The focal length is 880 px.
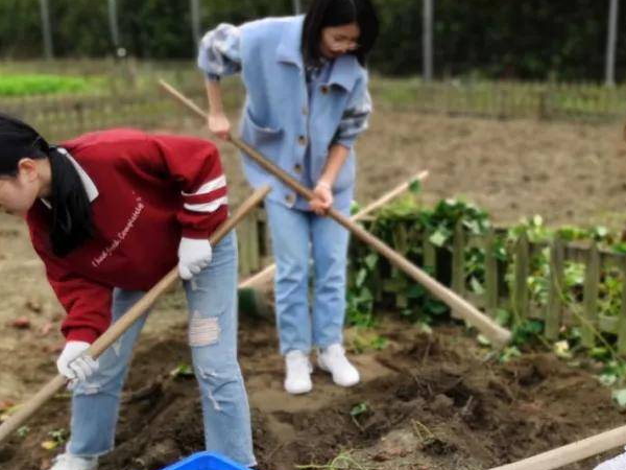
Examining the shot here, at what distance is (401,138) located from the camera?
11376 mm

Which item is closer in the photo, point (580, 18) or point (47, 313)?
point (47, 313)

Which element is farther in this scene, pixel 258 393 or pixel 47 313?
pixel 47 313

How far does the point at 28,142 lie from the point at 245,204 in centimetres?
77

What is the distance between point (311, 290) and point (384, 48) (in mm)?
15639

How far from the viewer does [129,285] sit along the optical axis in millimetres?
3059

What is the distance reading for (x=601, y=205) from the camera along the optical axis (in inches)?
285

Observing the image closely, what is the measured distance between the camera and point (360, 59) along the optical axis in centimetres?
384

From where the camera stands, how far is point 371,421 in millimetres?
3591

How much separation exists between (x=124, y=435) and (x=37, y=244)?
1185 mm

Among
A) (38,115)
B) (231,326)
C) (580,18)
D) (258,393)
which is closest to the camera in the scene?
(231,326)

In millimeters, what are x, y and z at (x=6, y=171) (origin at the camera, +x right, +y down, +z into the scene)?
(-832, -170, 2500)

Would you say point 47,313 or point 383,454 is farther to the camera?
point 47,313

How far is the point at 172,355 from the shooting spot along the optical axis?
4.50 metres

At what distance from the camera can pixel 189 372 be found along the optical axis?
13.6 feet

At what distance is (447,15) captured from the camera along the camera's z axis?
1877 centimetres

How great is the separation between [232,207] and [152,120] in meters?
6.02

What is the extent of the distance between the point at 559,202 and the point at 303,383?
4.27 meters

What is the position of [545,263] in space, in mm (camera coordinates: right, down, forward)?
(1201, 147, 4451)

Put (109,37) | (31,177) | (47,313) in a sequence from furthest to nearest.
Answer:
1. (109,37)
2. (47,313)
3. (31,177)

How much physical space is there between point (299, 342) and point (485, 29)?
15598 millimetres

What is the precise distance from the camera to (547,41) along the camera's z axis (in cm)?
1745

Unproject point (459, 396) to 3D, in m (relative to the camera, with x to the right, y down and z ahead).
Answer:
(0.63, 0.70, 3.73)
